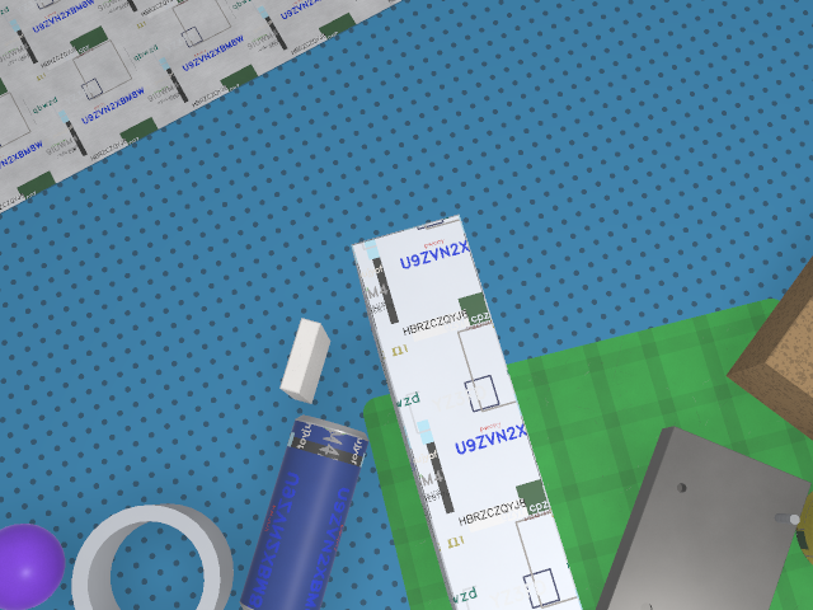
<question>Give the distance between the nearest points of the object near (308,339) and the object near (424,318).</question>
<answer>0.031 m.</answer>
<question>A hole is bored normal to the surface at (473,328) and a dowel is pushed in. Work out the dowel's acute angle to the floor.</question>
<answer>90 degrees.</answer>
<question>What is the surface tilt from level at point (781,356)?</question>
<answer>1 degree.</answer>
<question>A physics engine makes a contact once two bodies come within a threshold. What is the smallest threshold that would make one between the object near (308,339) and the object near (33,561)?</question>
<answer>0.184 m.</answer>
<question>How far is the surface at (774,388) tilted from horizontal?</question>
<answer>90 degrees.</answer>
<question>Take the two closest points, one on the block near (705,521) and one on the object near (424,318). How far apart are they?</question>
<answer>0.055 m.</answer>
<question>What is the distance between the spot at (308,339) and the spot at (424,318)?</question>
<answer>0.185 m.</answer>
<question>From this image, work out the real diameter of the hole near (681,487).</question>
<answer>0.006 m.</answer>
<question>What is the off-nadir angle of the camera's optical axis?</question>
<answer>11 degrees.</answer>
